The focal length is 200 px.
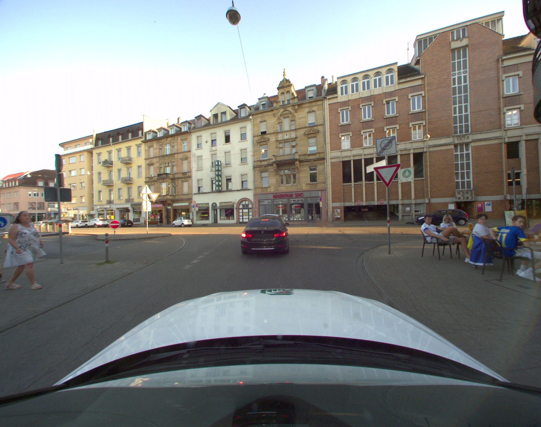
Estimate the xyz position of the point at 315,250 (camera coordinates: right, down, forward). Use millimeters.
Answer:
(1649, 1488, 8017)

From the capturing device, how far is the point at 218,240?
11999 millimetres

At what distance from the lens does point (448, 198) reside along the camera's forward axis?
22359 mm

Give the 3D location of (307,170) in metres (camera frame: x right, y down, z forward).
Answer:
(4.51, -5.74, 27.82)

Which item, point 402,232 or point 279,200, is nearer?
point 402,232

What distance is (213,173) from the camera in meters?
33.2

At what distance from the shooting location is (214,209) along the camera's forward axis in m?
33.8

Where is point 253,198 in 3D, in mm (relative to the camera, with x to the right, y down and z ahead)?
(-3215, -2010, 30714)

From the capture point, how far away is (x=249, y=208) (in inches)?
1225

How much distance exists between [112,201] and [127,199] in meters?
4.73

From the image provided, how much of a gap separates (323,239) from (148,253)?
327 inches

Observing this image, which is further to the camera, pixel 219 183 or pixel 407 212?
pixel 219 183

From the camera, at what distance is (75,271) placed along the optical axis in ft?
19.0

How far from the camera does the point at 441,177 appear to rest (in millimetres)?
22565

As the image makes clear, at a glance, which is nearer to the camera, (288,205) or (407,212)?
(407,212)

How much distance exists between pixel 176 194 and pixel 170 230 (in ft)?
50.7

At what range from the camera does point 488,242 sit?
4148 mm

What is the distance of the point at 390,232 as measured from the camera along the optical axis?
509 inches

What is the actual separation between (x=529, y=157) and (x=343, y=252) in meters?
27.1

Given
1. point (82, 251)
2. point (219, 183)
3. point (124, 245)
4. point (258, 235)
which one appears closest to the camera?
point (258, 235)

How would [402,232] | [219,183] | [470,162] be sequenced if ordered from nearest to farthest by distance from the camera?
[402,232]
[470,162]
[219,183]

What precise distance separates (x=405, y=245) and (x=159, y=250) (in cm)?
1049

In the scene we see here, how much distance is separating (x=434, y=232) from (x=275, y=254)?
4.81m
